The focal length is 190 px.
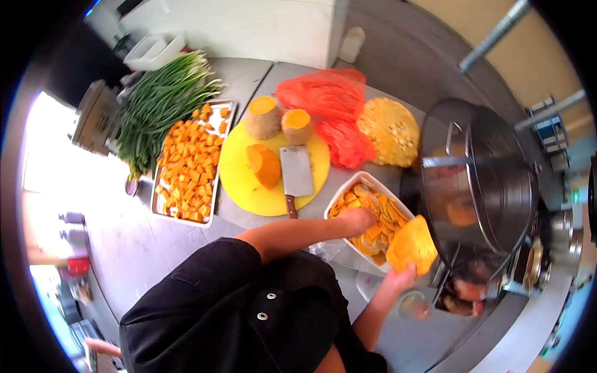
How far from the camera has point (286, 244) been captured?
362 mm

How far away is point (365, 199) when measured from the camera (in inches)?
24.06

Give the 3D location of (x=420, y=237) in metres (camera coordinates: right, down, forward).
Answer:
(0.324, 0.117, 0.509)

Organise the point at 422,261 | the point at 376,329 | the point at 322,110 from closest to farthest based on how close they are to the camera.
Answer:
the point at 376,329 < the point at 422,261 < the point at 322,110

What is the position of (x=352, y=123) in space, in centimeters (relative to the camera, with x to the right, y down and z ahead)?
(15.1, -28.8, 68.5)

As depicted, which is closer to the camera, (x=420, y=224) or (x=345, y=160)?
(x=420, y=224)

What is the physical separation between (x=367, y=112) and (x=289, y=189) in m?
0.403

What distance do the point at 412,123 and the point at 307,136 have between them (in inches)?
17.45

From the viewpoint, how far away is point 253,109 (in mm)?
576

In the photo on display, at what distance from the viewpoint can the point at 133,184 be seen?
1.331m

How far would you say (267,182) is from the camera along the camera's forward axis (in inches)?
23.75

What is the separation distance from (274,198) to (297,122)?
0.271 metres

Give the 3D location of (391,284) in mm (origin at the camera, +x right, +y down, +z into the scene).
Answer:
(196, 213, 416)

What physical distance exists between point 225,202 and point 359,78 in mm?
757

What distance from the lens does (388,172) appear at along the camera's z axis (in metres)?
0.752

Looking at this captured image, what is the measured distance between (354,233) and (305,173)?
287mm

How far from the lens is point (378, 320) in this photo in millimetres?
380

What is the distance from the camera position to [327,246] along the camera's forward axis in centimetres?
66.2

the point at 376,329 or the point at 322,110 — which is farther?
the point at 322,110

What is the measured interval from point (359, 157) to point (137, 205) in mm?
2150

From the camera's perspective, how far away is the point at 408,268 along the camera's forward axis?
44.5 cm

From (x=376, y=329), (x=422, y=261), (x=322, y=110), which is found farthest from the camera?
(x=322, y=110)
